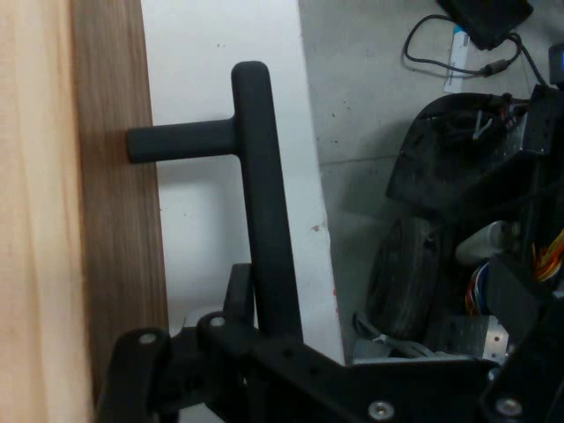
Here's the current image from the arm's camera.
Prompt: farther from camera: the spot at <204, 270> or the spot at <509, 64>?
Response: the spot at <509, 64>

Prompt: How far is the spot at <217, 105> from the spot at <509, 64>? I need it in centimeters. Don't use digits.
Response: one hundred one centimetres

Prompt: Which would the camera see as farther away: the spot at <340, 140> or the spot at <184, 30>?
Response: the spot at <340, 140>

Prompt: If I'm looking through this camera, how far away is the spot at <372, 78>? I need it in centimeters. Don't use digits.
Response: one hundred ten centimetres

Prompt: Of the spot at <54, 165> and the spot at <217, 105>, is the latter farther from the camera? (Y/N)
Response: Y

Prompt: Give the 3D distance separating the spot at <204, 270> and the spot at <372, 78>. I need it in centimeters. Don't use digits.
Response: ninety-two centimetres

